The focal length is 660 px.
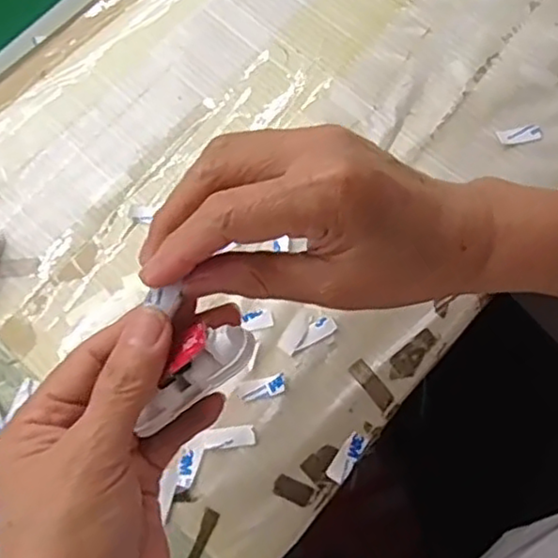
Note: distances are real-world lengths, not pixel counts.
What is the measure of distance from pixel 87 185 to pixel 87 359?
0.17 m

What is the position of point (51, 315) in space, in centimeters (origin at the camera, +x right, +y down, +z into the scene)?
(-12.8, 2.0, 39.5)

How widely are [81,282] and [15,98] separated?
5.27 inches

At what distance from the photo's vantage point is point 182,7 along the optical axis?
444mm

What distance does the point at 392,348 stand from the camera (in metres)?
0.37

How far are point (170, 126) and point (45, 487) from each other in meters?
0.24

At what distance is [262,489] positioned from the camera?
1.172 ft

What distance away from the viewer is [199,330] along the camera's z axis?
0.27m

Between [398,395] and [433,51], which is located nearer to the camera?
[398,395]

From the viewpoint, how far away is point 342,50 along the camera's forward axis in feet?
1.40

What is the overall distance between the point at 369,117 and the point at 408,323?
0.13 metres

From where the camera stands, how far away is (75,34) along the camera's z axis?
1.459 ft

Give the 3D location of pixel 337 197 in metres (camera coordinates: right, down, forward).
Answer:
(0.021, -0.029, 0.238)

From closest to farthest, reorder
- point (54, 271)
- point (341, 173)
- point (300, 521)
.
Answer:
1. point (341, 173)
2. point (300, 521)
3. point (54, 271)

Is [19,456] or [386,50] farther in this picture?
[386,50]

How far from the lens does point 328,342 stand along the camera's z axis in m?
0.37

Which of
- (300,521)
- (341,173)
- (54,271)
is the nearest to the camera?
(341,173)

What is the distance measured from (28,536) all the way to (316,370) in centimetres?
17.0

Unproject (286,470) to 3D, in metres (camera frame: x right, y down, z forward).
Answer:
(0.005, 0.099, 0.358)

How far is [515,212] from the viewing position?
0.28 m

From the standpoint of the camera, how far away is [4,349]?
0.39m

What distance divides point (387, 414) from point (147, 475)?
13.0 cm

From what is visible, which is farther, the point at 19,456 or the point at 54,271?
the point at 54,271
